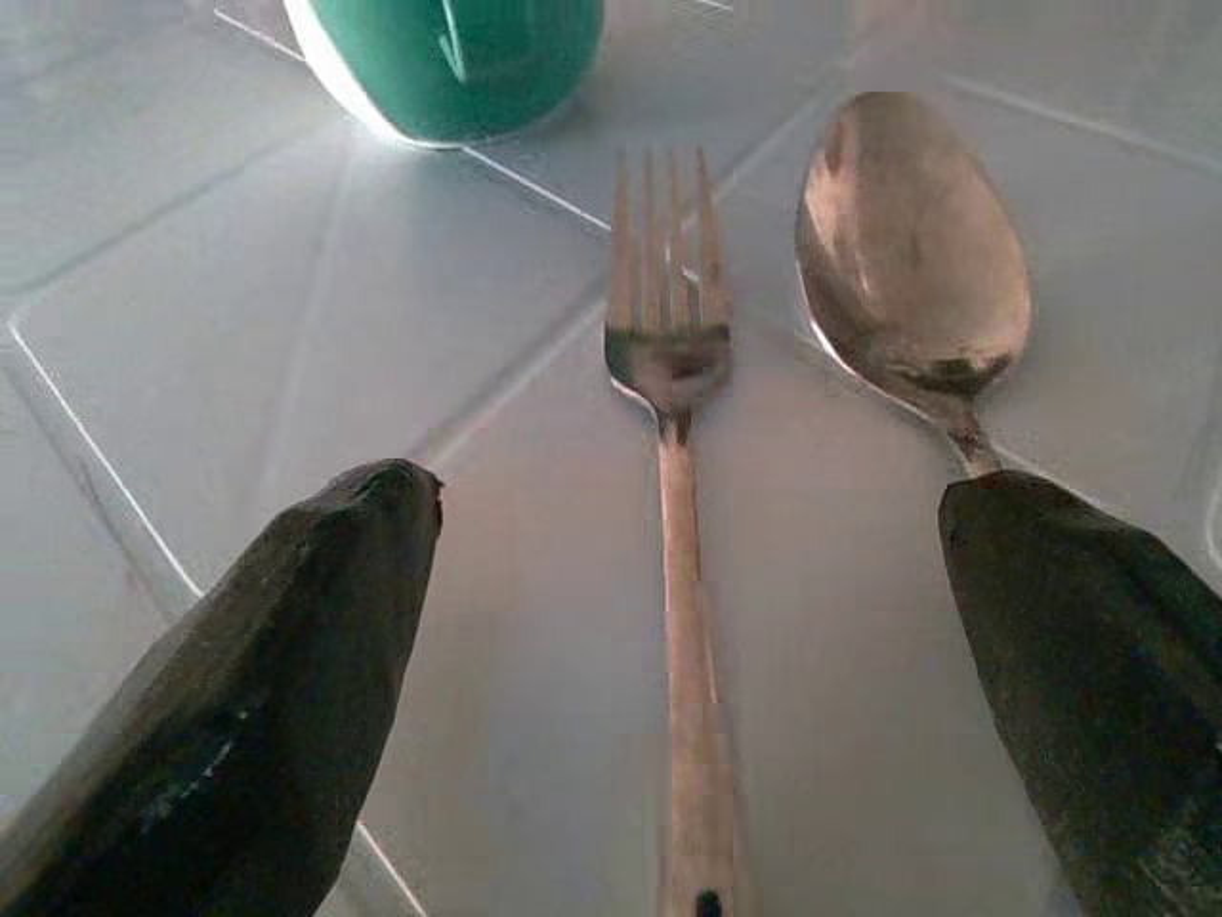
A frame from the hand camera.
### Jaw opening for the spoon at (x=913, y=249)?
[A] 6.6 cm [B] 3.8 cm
B

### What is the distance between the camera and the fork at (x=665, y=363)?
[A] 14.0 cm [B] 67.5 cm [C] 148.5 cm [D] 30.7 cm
A

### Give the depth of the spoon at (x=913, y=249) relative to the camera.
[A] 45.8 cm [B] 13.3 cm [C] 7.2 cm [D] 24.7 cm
B

